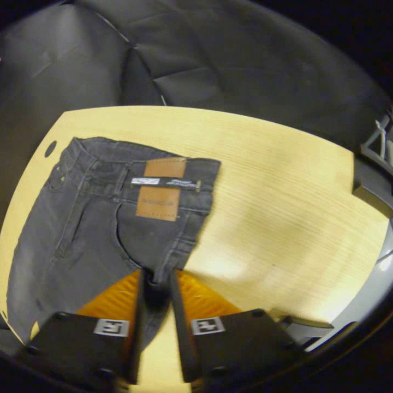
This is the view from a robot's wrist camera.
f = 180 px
How far away does the counter at pixel (285, 207) sit from the point where this was shot?
(1) 13.7 cm (2) 7.3 cm (3) 25.7 cm
(1) 13.7 cm
which is nearer, the waistband at pixel (132, 164) or the surface at (52, 143)
(1) the waistband at pixel (132, 164) (2) the surface at (52, 143)
(1) the waistband at pixel (132, 164)
I need to know: is the surface at (255, 304) over 20 cm from the camera?
(1) Yes (2) No
(2) No
